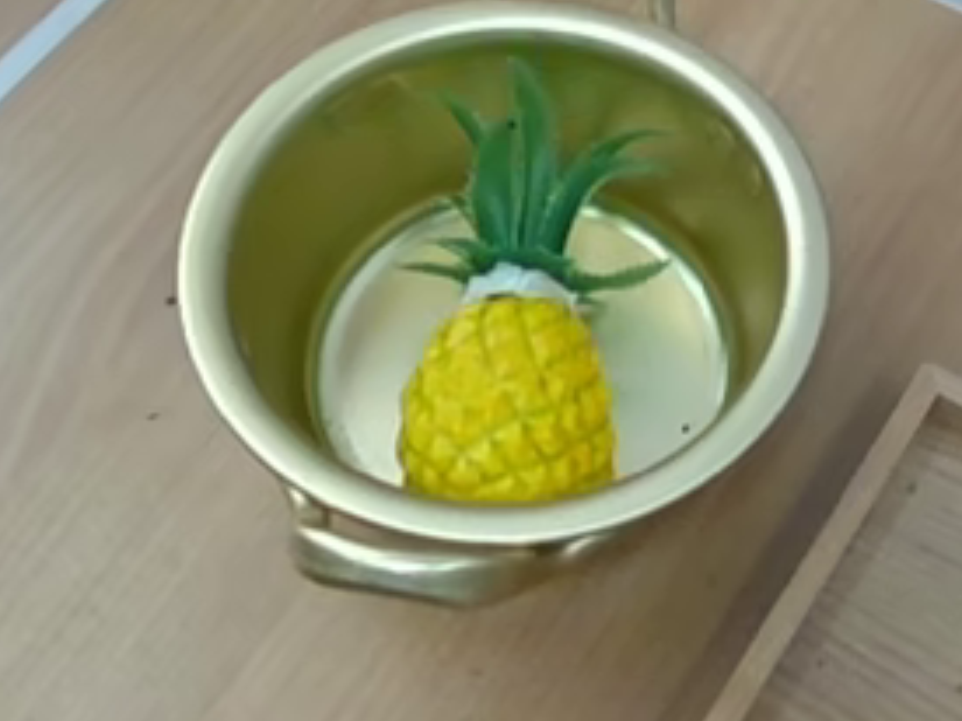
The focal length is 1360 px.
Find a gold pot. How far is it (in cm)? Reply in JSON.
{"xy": [323, 190], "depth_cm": 38.8}
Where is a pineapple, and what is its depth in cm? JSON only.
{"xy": [512, 407], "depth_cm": 34.0}
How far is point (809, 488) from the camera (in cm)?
39.7
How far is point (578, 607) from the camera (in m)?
0.380
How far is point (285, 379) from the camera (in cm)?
38.0
